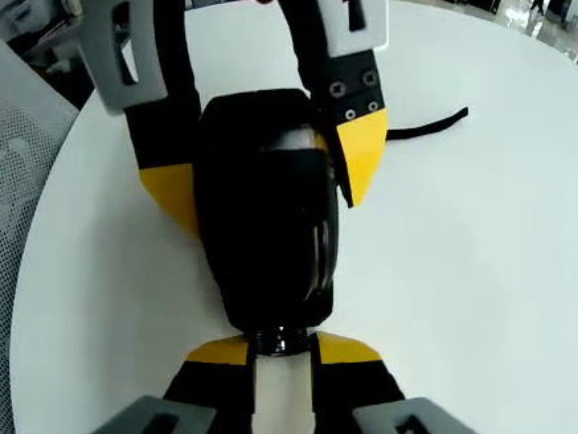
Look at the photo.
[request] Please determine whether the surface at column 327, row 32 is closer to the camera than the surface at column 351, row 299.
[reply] yes
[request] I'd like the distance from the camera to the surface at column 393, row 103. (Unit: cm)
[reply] 21.4
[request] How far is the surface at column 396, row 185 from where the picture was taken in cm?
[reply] 17.1
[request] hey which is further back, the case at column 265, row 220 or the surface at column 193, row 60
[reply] surface at column 193, row 60
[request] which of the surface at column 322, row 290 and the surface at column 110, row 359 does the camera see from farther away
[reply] surface at column 110, row 359
